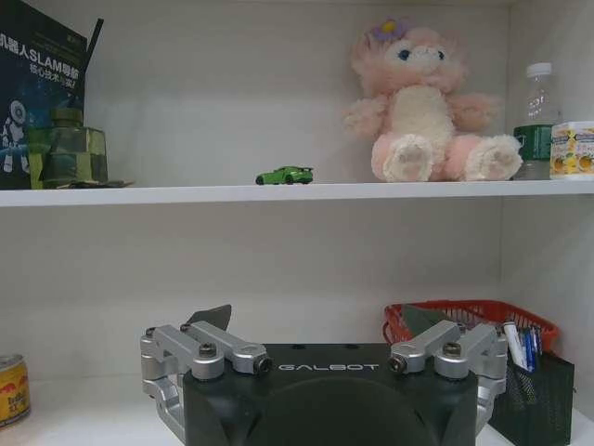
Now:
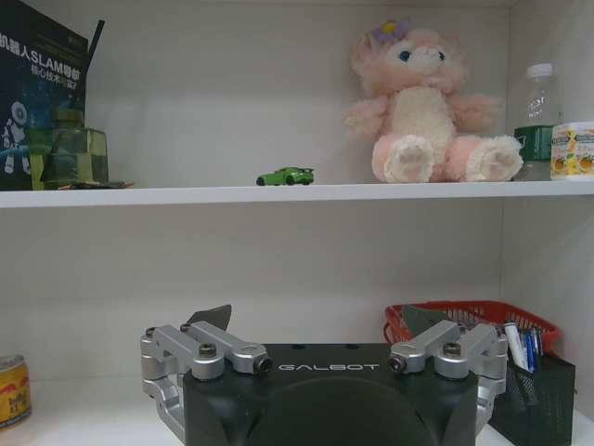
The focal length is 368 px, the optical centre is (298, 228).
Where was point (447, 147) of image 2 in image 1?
[447, 146]
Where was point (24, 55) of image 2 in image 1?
[23, 54]
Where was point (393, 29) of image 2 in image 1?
[393, 28]
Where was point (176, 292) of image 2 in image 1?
[176, 291]
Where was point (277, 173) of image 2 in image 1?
[277, 172]
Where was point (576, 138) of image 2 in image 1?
[576, 138]
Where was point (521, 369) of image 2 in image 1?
[520, 368]
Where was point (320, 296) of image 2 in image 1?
[320, 296]
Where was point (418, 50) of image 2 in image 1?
[417, 49]
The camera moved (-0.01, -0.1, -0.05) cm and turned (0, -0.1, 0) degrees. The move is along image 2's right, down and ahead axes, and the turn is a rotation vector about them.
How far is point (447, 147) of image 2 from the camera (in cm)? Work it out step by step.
In image 1: (447, 146)
Lens distortion: small
Corrected for the turn = (447, 146) rotated by (0, 0.1, 0) degrees = (448, 146)
Disparity in x = 448 - 447 = 1 px, too small to triangulate
Estimated depth ≈ 53.8 cm
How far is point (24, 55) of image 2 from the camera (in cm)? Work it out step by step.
In image 1: (23, 54)
Lens distortion: small
Corrected for the turn = (23, 54) rotated by (0, 0.1, 0) degrees = (24, 54)
Disparity in y = 54 - 55 = -1 px, too small to triangulate
Estimated depth ≈ 50.4 cm
